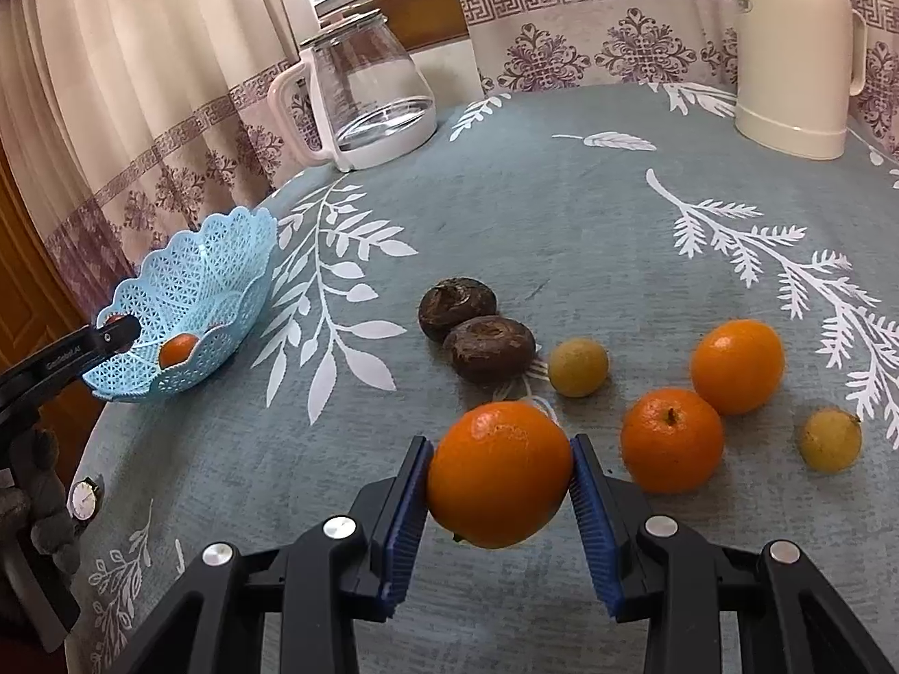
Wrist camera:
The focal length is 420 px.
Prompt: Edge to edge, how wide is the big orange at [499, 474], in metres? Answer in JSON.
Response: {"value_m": 0.04}

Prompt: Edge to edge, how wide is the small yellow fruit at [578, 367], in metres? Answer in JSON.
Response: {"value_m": 0.03}

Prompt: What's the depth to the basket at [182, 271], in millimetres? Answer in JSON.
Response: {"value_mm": 330}

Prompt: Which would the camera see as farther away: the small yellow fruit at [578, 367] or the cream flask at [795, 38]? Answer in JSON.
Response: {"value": "cream flask"}

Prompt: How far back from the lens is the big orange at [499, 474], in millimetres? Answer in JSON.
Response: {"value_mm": 96}

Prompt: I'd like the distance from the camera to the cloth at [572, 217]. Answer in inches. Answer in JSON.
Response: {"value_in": 11}

